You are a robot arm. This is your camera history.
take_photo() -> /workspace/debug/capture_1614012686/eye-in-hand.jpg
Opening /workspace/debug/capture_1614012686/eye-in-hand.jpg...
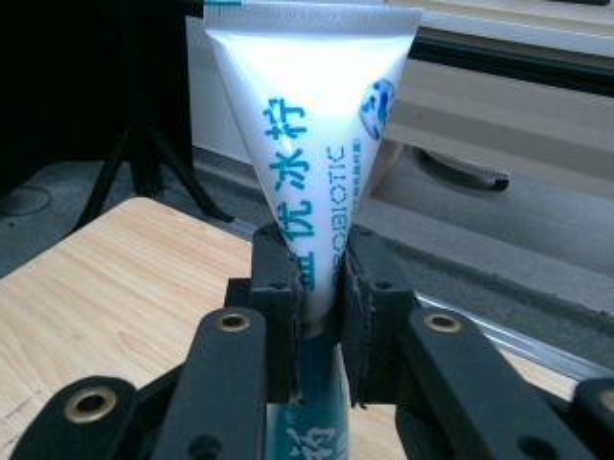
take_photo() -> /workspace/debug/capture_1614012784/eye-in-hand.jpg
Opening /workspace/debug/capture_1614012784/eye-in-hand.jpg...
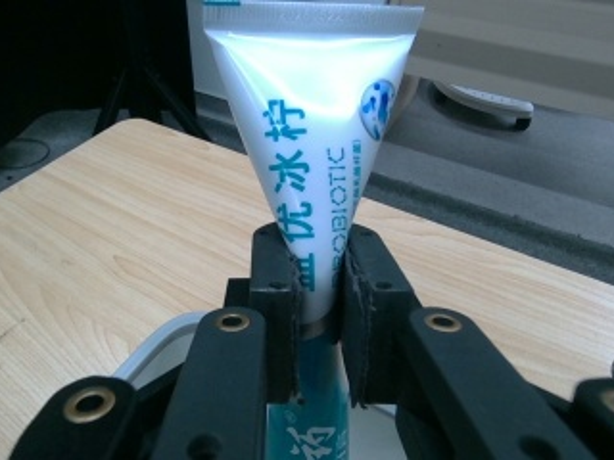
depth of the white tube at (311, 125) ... 0.08 m
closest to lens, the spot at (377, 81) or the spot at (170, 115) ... The spot at (377, 81)
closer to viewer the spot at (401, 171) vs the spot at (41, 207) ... The spot at (41, 207)
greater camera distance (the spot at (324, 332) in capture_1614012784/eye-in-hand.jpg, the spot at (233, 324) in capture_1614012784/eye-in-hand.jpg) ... The spot at (324, 332) in capture_1614012784/eye-in-hand.jpg
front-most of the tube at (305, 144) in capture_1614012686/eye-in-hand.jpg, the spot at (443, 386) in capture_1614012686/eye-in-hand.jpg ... The spot at (443, 386) in capture_1614012686/eye-in-hand.jpg
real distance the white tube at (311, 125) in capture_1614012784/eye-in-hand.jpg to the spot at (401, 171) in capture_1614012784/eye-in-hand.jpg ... 1.46 m
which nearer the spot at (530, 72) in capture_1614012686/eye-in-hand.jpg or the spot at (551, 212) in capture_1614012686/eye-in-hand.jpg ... The spot at (530, 72) in capture_1614012686/eye-in-hand.jpg
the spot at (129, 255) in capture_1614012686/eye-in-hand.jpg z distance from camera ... 0.47 m
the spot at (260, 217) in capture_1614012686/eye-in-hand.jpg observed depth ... 1.52 m
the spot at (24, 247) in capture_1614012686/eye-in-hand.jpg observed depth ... 1.30 m
